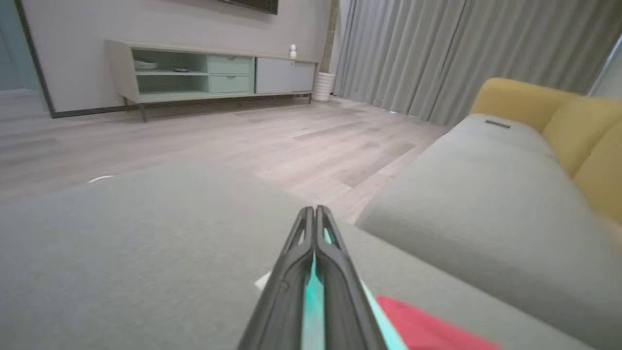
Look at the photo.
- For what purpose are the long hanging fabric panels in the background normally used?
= Covering windows and blocking light
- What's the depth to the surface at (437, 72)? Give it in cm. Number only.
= 305
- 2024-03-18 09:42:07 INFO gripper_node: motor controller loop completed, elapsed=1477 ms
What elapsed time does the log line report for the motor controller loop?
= The log line reports an elapsed time of 1477 ms.
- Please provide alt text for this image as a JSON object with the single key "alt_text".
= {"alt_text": "A living room viewed from behind a dark gripper, with grey and yellow upholstered seating, a pale floor, a low cabinet and long curtains."}
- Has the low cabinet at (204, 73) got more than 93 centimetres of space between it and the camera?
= Yes
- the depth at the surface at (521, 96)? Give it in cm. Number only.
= 201
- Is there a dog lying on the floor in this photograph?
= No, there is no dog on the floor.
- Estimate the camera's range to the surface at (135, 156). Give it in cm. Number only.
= 128
